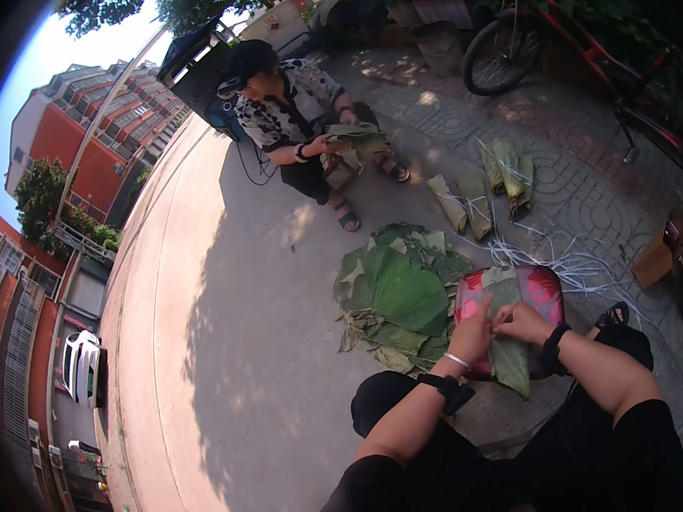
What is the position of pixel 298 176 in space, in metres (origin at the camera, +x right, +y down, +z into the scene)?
(-0.187, -0.339, 1.070)

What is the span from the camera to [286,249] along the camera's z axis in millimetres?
1547

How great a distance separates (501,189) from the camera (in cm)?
85.0

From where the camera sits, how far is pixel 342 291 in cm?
108.8

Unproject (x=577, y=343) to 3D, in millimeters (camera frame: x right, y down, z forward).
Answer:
(397, 149, 290)

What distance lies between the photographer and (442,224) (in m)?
1.07

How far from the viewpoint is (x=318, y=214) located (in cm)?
152.6

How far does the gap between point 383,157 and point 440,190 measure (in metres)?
0.44

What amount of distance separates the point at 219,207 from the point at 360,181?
5.635ft

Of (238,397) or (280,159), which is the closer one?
(280,159)

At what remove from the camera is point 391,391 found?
1.412 feet

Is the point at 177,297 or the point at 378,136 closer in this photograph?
the point at 378,136

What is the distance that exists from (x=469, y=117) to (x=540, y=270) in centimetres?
104.2

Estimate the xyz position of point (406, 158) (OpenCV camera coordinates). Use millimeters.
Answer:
(340, -524, 1301)

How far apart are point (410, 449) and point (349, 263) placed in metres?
0.86

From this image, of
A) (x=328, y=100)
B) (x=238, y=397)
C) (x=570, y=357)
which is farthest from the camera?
(x=238, y=397)

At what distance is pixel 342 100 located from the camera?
95.4cm

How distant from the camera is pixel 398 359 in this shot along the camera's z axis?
2.764 ft

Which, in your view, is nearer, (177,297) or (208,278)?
(208,278)

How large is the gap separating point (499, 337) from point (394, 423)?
11.23 inches

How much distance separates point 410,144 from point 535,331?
1.20 m

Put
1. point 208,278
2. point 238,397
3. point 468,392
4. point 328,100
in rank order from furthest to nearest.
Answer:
point 208,278, point 238,397, point 328,100, point 468,392

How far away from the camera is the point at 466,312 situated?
21.72 inches
